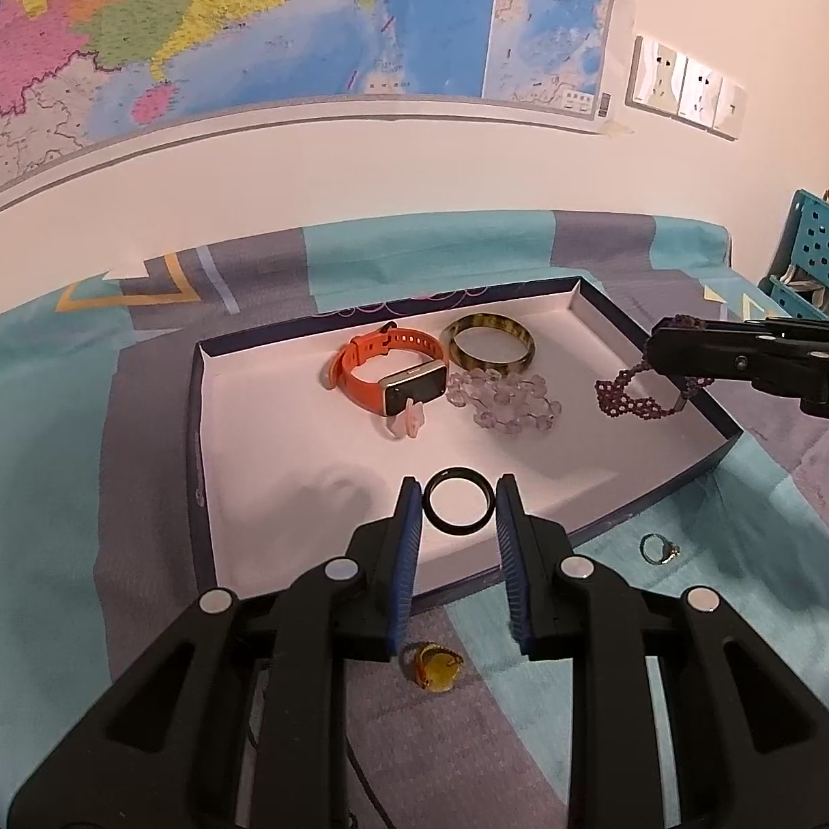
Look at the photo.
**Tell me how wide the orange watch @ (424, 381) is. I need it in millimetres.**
69 millimetres

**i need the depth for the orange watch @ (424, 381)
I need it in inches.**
9.3 inches

